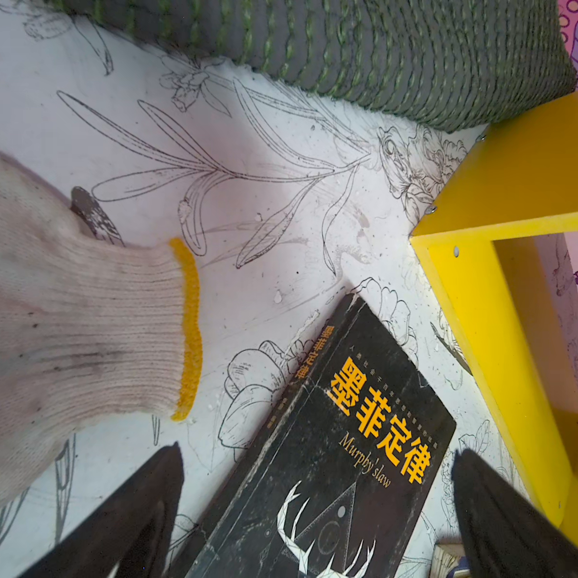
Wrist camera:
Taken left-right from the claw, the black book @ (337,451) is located 0.015 m to the right.
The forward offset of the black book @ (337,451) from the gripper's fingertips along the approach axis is 0.072 m.
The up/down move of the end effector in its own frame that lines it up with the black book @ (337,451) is 0.088 m down.
